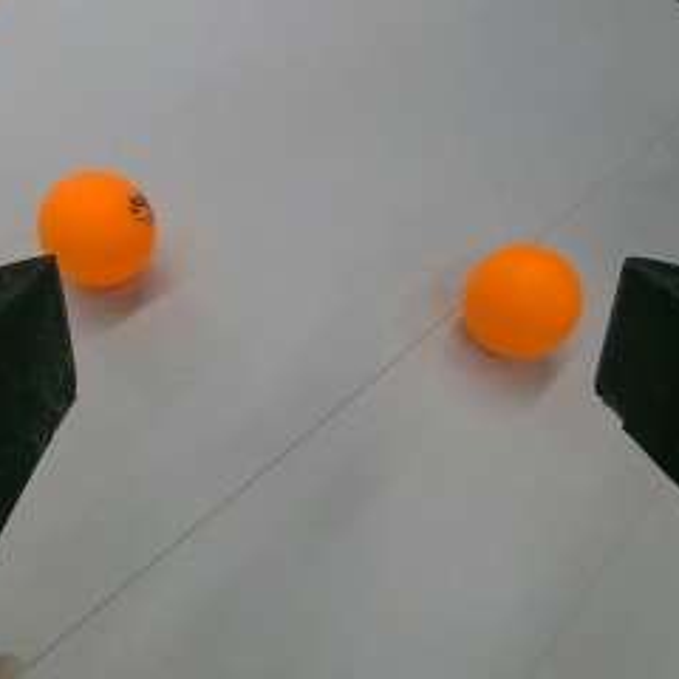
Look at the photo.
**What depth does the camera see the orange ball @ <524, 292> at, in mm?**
201 mm

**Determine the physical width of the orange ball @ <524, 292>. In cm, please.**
3.8 cm

